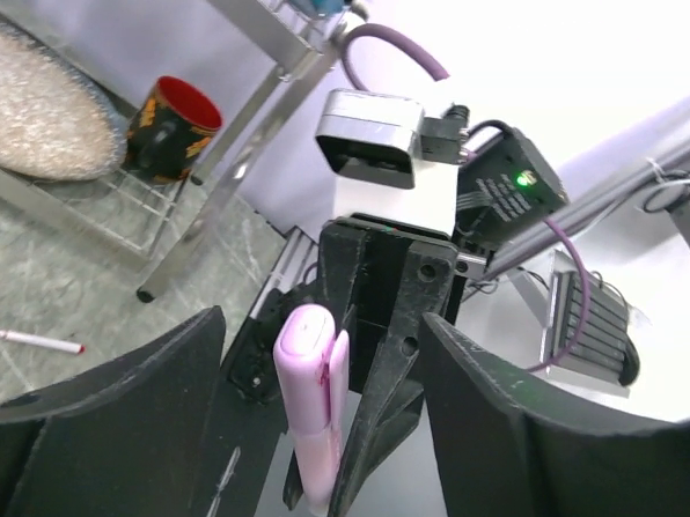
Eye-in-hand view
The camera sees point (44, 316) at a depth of 47 cm.
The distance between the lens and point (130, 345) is 52 cm.
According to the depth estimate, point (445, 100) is 19 cm from the camera.
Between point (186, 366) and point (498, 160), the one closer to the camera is point (186, 366).
